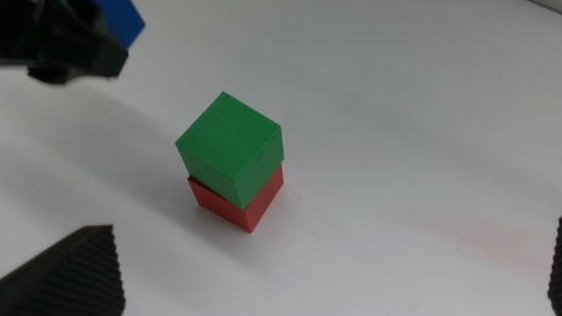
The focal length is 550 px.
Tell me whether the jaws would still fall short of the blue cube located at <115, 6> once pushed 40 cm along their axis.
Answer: no
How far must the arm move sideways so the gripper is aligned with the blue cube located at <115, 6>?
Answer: Something like 138 mm left.
